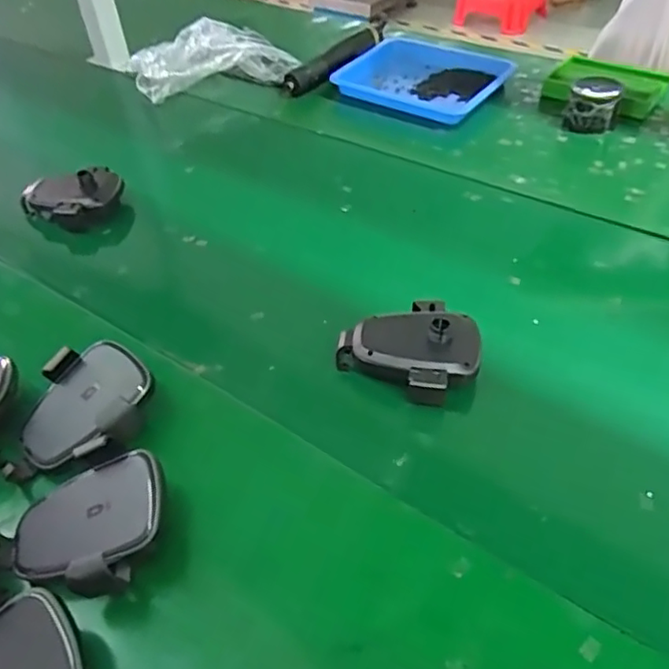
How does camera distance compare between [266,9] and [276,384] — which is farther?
[266,9]

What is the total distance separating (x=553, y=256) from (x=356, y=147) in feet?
1.000

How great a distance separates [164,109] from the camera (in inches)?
38.16

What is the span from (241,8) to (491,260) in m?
0.933

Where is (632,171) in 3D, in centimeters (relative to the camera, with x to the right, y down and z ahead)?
(33.7, -18.4, 68.5)

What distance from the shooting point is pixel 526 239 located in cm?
61.9

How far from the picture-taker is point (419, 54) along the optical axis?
2.980 feet

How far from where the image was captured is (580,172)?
0.695m

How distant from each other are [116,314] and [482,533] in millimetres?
380

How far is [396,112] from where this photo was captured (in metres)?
0.839

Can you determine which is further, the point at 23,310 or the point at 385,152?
the point at 385,152

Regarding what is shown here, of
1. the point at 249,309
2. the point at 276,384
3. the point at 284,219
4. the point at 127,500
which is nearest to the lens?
the point at 127,500

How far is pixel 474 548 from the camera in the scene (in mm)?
386

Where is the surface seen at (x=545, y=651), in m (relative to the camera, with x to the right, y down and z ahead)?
(0.121, 0.182, 0.348)

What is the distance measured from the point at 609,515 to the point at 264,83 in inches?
30.35

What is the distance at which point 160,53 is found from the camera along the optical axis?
89.9cm

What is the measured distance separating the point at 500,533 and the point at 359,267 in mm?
287

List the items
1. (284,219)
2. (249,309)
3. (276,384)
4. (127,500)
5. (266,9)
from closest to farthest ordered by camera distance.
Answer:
(127,500) < (276,384) < (249,309) < (284,219) < (266,9)

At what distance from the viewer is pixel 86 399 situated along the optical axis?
45.2cm

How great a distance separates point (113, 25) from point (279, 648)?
39.37 inches

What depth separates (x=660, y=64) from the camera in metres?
0.932

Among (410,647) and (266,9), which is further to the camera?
(266,9)

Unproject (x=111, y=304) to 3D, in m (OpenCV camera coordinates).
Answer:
(-0.215, -0.029, 0.586)
